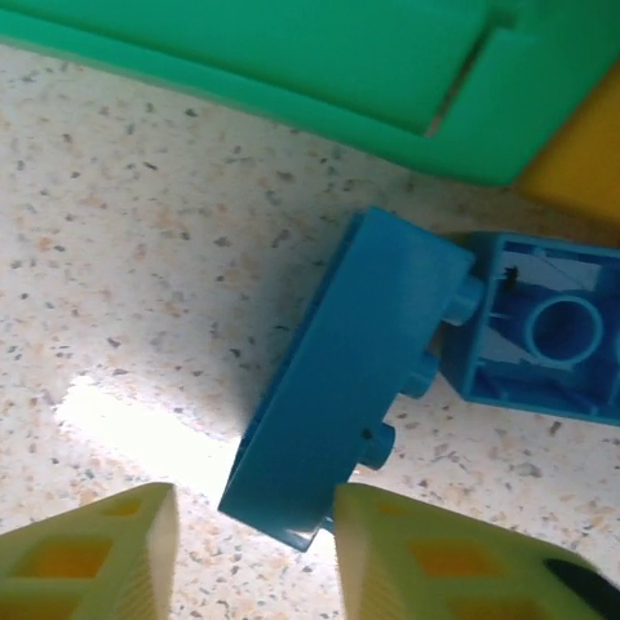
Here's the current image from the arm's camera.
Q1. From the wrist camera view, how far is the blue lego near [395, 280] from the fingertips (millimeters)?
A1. roughly 47 millimeters

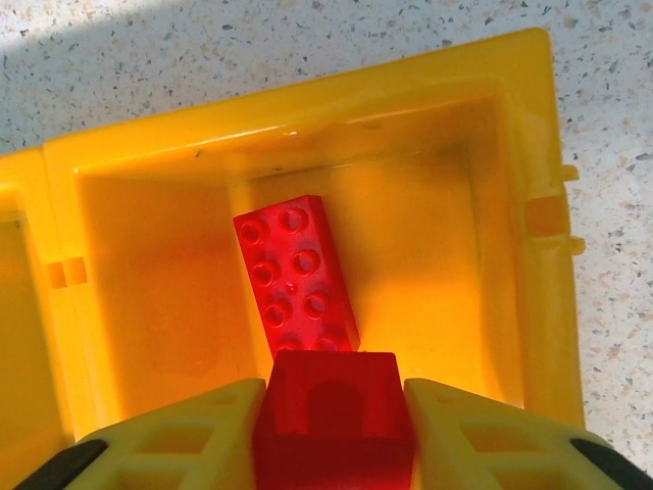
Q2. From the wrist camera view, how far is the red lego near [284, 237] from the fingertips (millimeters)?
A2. roughly 68 millimeters

